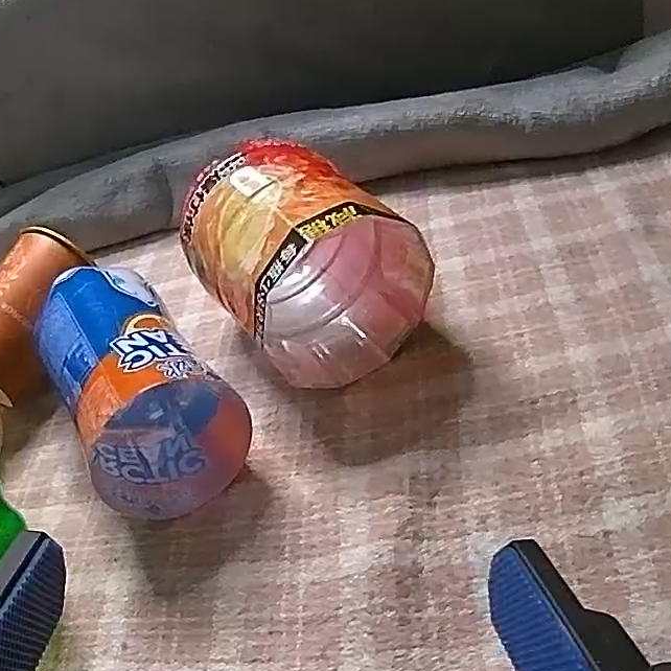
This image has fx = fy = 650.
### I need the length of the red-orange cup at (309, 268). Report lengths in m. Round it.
Roughly 0.12m

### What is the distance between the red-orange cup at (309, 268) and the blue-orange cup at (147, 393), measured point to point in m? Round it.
Roughly 0.07m

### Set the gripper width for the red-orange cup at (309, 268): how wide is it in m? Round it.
Roughly 0.07m

